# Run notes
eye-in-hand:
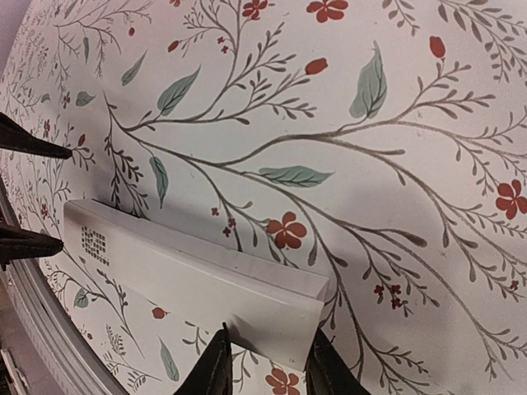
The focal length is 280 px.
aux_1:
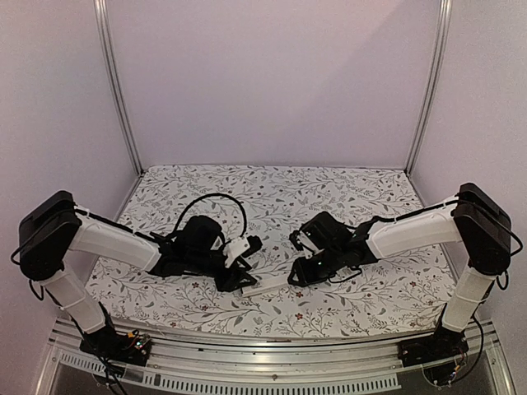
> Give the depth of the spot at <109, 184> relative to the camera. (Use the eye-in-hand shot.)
156mm
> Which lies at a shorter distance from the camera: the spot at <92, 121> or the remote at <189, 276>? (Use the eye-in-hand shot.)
The remote at <189, 276>
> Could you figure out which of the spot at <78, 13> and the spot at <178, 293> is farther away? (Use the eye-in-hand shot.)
The spot at <78, 13>
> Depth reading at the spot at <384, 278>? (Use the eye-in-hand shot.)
93mm
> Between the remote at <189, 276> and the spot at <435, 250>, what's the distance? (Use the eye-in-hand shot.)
88mm
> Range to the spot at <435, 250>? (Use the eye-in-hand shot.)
86mm
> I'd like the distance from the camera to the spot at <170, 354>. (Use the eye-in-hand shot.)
139mm
